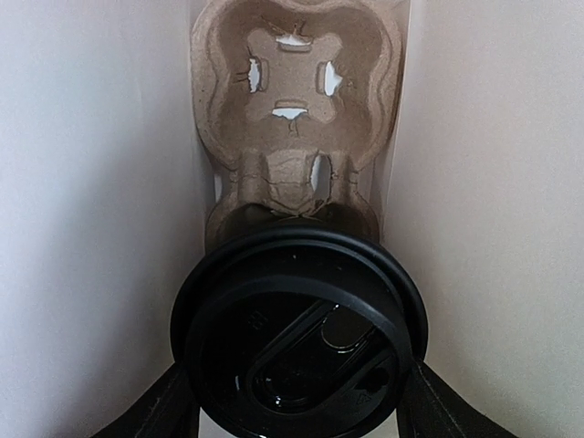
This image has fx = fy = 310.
Input: Out of point (254, 356) and point (265, 143), which is closer in?
Output: point (254, 356)
Input: Say the depth of point (344, 277). Report lengths in cm. A rough figure will do. Don't use digits.
Output: eight centimetres
Input: does the camera sit more than 5 centimetres from the takeout coffee seen at (297, 347)
(yes/no)
Output: yes
Input: Estimate the distance from the camera to point (238, 316). Report lengths in cm. A rough figure will do. Don't use digits.
Output: nine centimetres
